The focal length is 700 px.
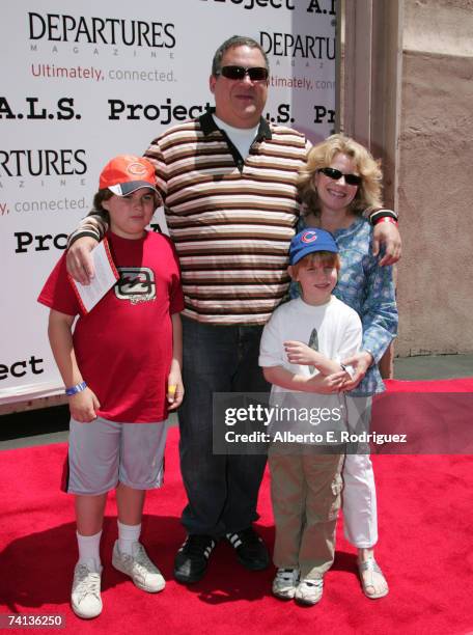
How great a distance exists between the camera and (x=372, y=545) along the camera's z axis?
9.40 ft

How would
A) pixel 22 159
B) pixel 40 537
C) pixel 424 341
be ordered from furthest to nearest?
pixel 424 341 → pixel 22 159 → pixel 40 537

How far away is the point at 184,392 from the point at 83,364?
18.5 inches

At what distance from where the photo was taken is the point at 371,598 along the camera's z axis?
277cm

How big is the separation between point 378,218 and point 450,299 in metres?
4.17

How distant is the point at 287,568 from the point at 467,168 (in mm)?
4757

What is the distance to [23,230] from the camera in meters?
4.27

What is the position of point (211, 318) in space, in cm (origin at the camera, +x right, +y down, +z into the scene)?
(-10, 0, 278)

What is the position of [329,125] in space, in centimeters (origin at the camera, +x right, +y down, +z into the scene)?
(71, -147, 530)

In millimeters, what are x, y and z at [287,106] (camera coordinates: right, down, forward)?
(374, -1536, 5059)

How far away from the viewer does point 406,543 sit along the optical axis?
10.6ft

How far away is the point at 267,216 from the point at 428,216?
4.00 m

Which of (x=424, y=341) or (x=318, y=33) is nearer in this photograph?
(x=318, y=33)

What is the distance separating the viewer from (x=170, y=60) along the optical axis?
179 inches

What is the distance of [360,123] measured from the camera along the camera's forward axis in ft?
17.4

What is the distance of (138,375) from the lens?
2631 millimetres

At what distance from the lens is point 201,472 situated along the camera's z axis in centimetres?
300

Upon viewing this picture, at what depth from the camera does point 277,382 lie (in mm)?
2615

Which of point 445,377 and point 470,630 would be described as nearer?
point 470,630

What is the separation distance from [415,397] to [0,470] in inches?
116

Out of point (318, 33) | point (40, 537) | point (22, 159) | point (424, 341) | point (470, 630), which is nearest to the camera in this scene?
point (470, 630)

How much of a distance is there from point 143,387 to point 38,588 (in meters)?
0.98

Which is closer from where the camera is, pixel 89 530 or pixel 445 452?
pixel 89 530
